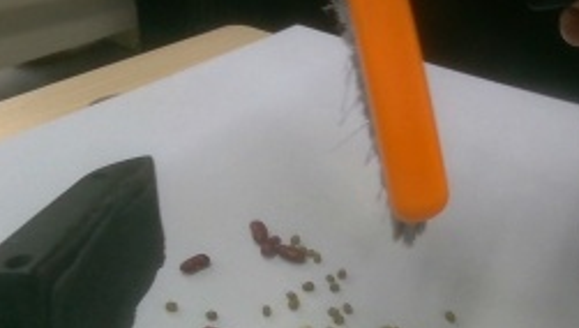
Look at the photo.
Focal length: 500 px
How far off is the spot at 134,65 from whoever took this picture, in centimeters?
53.5

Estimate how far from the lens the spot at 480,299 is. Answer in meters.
0.259

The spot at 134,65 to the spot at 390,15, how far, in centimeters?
42.8

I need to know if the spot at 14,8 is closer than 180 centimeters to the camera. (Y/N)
Y.

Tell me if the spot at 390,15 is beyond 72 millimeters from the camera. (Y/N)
Y.

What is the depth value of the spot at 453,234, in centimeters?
30.1

